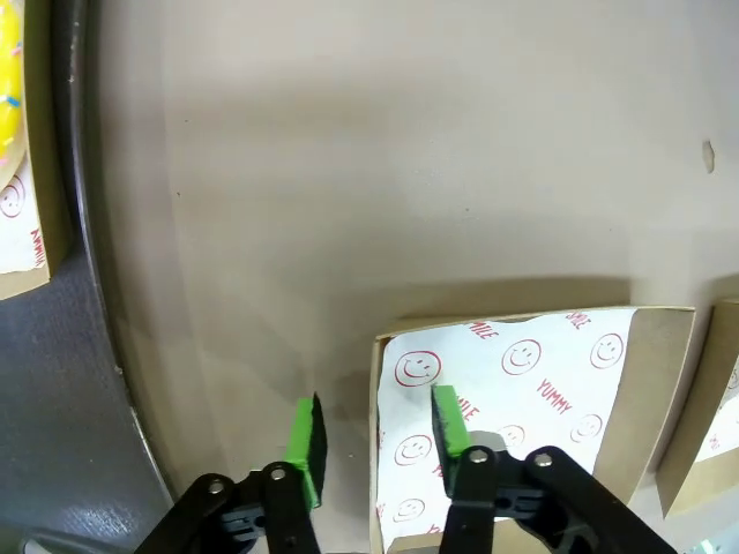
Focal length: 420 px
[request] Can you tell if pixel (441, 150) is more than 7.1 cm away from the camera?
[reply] Yes
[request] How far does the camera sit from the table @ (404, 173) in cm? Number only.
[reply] 14.1
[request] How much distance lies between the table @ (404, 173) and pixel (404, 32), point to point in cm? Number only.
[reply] 5.0
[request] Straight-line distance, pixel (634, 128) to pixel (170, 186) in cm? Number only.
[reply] 18.2
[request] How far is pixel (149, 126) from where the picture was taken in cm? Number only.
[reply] 12.9
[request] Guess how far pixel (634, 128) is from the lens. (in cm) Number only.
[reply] 13.9
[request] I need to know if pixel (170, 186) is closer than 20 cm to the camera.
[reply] Yes
